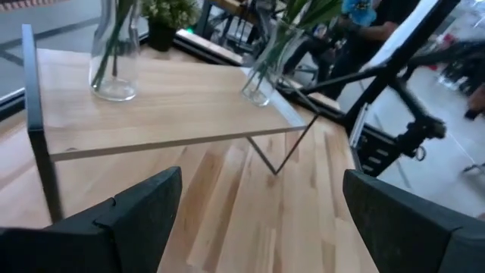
- What's the forward offset of the vase at x=114, y=72 from the fingertips along the tool axis? Tell me briefly.
- 21.1 centimetres in the pointing direction.
- Which vertical way does the arm shift, in its camera's picture, to aim straight at the vase at x=114, y=72? Answer in a sentence.
- Shift up, then it points at the vase at x=114, y=72.
- From the jaws, how far left or right is the vase at x=114, y=72? Tell me briefly.
- 17.0 centimetres left, more or less.
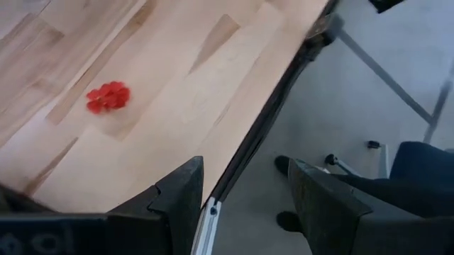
- What's the forward offset of the stray red bloom at x=109, y=98 from the fingertips along the tool axis? Tell me briefly.
- 18.7 centimetres in the pointing direction.
- From the jaws, how far left or right is the stray red bloom at x=109, y=98? Tell me briefly.
- 16.1 centimetres left, more or less.
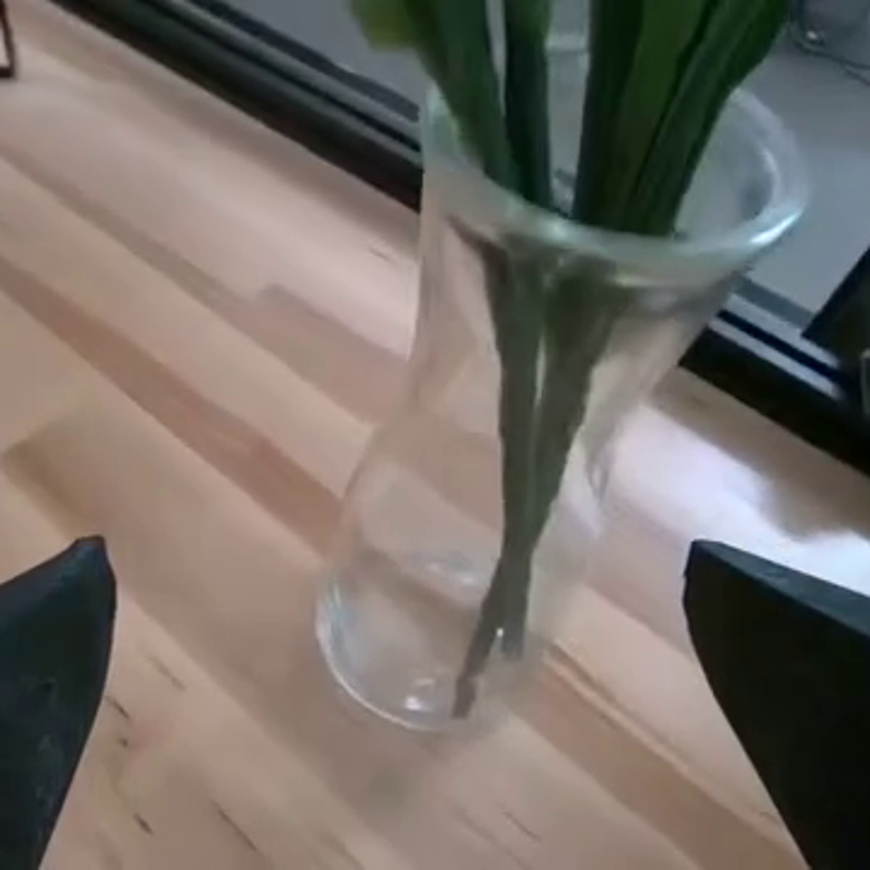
- What's the forward offset of the vase at x=515, y=349 from the fingertips along the tool axis? Tell me briefly.
- 0.6 centimetres in the pointing direction.
- From the jaws, how far left or right is the vase at x=515, y=349? Tell me briefly.
- 1.3 centimetres right, more or less.
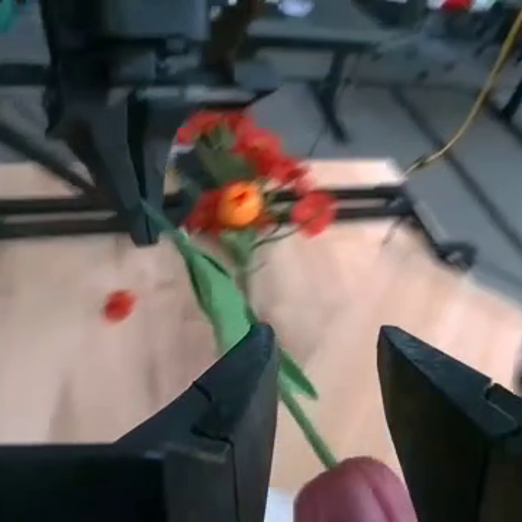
- What's the forward offset of the dark red bloom at x=315, y=208 from the fingertips along the tool axis? Tell me briefly.
- 35.0 centimetres in the pointing direction.
